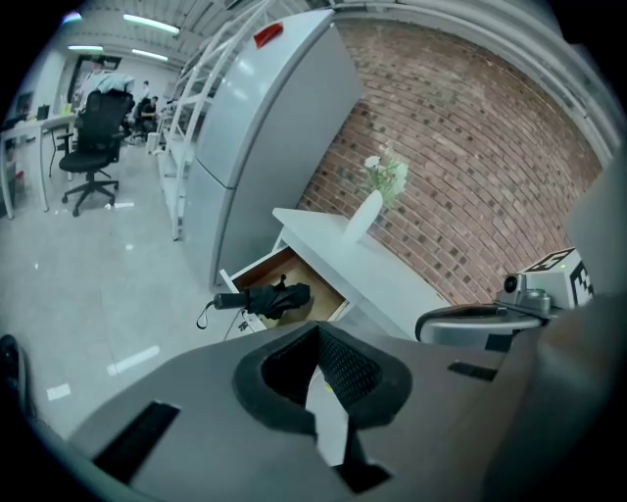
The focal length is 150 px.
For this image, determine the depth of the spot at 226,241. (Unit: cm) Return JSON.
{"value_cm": 71}

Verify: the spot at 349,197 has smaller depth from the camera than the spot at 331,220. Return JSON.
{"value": false}

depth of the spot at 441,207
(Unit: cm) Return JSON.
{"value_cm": 65}

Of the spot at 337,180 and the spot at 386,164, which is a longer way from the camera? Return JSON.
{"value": "spot at 337,180"}

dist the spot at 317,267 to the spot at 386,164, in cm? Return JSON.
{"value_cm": 42}

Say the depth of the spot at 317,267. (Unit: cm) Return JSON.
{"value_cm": 43}

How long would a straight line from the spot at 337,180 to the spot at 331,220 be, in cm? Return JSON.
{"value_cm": 40}

